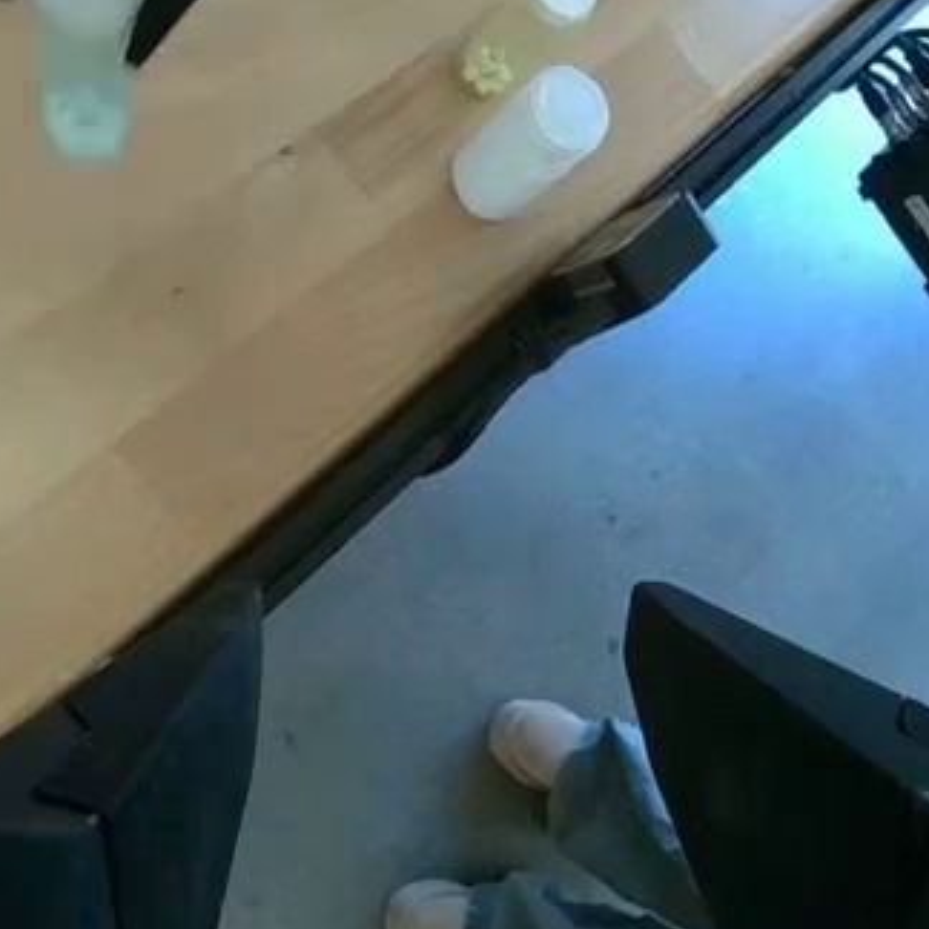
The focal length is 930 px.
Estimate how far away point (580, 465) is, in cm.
133.7
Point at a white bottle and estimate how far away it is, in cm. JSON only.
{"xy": [546, 130], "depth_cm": 31.1}
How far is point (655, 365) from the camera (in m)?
1.409
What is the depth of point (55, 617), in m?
0.292
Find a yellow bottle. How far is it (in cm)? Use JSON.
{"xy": [520, 18], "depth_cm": 32.9}
